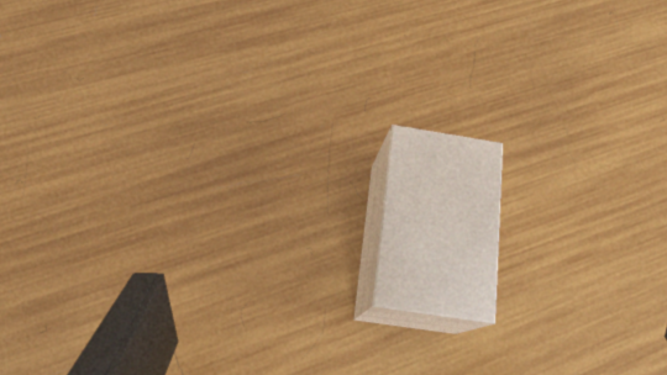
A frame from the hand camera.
The distance from the camera to the spot at (243,212) is 18.5 cm.
By my estimate, the block at (431,232) is 15.3 cm from the camera.
From the viewpoint of this photo, the spot at (430,202) is 15.5 cm away.
The range from the camera to the spot at (345,252) is 18.4 cm.
